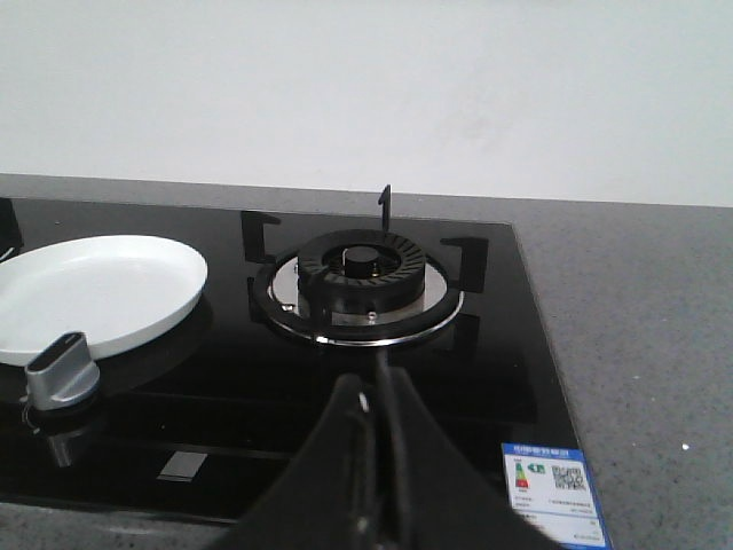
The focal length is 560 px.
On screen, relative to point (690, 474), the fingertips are higher.
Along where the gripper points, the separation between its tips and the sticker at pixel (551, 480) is 14.9 cm.
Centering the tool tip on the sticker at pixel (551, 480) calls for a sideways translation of 9.8 cm right.
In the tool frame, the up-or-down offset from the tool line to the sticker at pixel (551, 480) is 14.7 cm down.
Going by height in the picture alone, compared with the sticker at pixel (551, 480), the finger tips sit higher.
